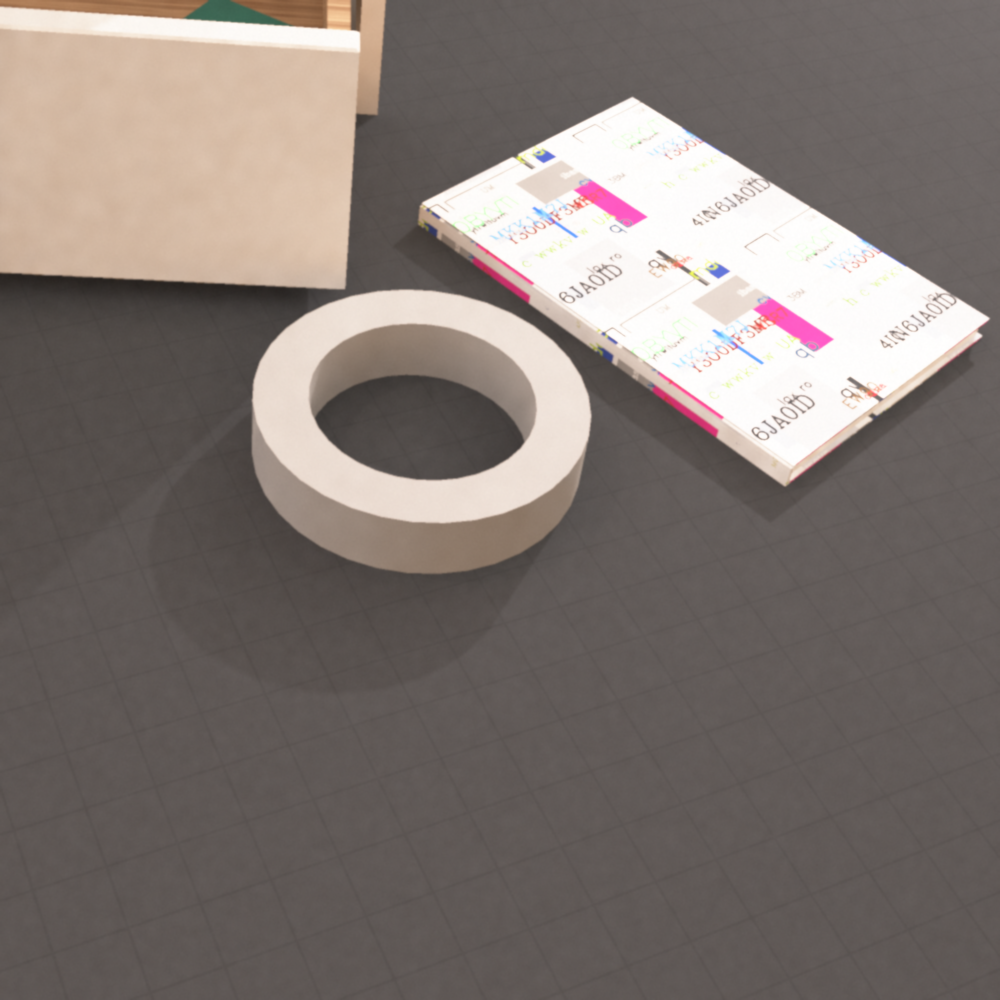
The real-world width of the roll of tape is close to 10.9 cm.
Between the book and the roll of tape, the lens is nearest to the roll of tape.
